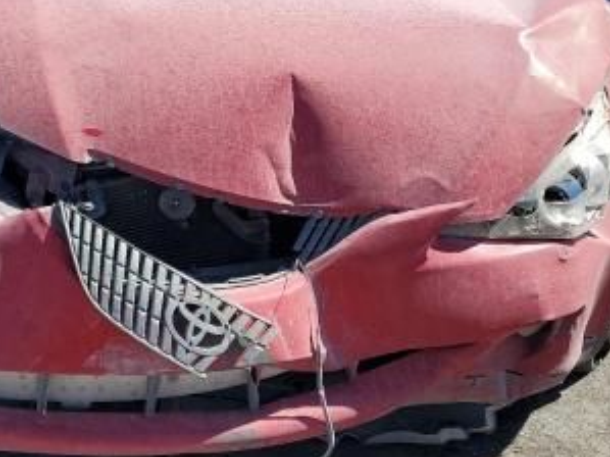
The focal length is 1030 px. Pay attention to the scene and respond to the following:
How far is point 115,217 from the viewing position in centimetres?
246

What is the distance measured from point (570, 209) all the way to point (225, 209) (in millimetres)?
818

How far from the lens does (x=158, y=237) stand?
8.07 feet

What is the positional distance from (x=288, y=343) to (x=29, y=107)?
2.68 feet

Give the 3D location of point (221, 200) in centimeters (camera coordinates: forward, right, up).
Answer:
(241, -20, 6)

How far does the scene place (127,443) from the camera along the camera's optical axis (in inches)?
87.0

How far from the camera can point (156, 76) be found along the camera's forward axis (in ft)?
7.98

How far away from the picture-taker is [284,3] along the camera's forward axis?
2.73 metres

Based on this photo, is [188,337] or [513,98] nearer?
[188,337]

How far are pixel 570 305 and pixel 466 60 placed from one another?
2.09 feet

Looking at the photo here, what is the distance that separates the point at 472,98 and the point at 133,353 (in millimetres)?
983

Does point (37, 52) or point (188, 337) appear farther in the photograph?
point (37, 52)

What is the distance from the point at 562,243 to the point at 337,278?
1.83 feet

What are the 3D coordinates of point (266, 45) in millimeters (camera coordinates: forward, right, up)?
(2538, -96, 455)

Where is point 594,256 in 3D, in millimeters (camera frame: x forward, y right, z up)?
(2474, 677, -62)

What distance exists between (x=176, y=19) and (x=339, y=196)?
2.32 feet

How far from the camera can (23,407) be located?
2.25 m

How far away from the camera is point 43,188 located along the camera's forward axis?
2.49 metres

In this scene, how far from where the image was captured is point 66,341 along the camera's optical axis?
2.12 metres

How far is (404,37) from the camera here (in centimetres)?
263
